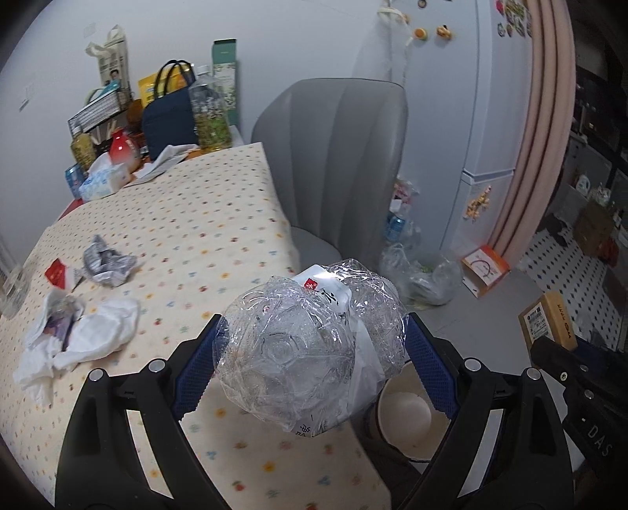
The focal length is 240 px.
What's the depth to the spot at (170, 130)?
20.0 in.

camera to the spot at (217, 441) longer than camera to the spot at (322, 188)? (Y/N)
N.

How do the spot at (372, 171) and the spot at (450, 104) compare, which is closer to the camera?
The spot at (372, 171).

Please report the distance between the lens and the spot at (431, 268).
36.0 in.

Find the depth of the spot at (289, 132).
24.8 in.

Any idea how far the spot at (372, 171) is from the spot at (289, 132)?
12.2 in.

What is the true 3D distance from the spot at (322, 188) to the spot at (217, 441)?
24.5 in.

